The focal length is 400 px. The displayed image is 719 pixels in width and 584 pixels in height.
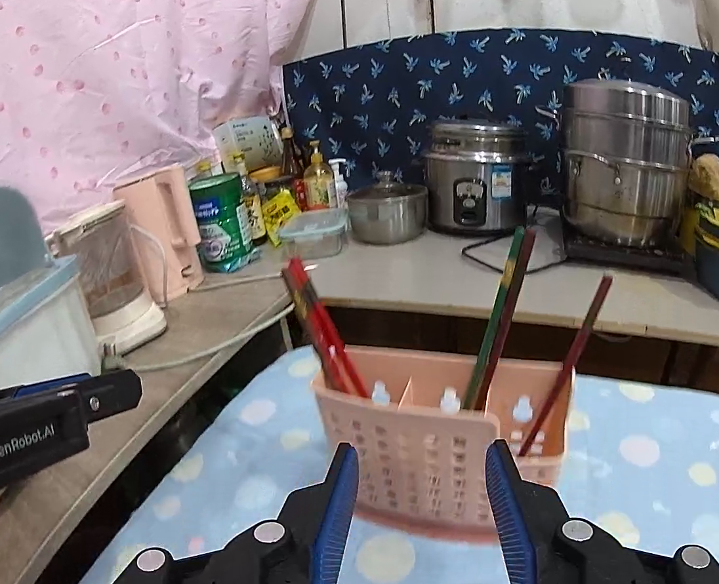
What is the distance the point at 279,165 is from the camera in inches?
48.80

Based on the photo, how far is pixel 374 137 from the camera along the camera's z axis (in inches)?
46.51

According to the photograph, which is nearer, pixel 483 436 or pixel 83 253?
pixel 483 436

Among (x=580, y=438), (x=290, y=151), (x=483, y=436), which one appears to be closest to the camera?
(x=483, y=436)

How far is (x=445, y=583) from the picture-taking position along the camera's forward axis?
0.254 m

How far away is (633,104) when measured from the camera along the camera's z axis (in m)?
0.537

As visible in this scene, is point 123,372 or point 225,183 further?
point 225,183

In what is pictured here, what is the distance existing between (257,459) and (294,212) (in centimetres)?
74.8

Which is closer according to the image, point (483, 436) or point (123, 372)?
point (123, 372)

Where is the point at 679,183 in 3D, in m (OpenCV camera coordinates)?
(0.588, -0.237, 0.578)

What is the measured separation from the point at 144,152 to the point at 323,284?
1.720ft

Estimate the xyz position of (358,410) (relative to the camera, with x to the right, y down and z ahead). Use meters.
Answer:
(-0.002, 0.080, 0.268)

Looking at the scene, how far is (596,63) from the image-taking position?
0.801 m

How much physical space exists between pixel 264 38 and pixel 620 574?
1274mm

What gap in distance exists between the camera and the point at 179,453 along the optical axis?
0.599 meters

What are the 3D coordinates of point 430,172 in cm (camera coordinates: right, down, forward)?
(15.2, -27.3, 88.1)

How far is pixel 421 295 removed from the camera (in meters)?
0.654

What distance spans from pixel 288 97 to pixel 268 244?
1.750ft

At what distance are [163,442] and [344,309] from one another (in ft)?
1.402

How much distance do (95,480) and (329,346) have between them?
0.296 meters

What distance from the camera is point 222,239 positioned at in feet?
2.805

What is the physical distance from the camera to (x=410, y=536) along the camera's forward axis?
302 mm

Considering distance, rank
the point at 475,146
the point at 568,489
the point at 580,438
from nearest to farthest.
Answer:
the point at 568,489
the point at 580,438
the point at 475,146
